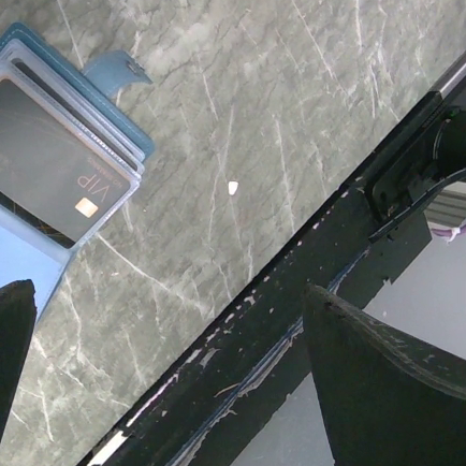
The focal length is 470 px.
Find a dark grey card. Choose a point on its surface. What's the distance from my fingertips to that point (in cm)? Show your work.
Where the fingertips would meet: at (166, 292), depth ≈ 14.9 cm
Dark grey card: at (17, 149), depth ≈ 23.4 cm
Ahead = object depth - fingertip depth = 23.4 - 14.9 = 8.5 cm
Right of the fingertips ≈ -7.9 cm
Down from the fingertips ≈ -6.2 cm
Straight-line distance = √(ahead² + right² + down²) = √(8.5² + (-7.9)² + (-6.2)²) = 13.2 cm
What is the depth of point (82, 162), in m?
0.25
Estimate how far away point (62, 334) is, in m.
0.30
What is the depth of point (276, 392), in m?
0.41
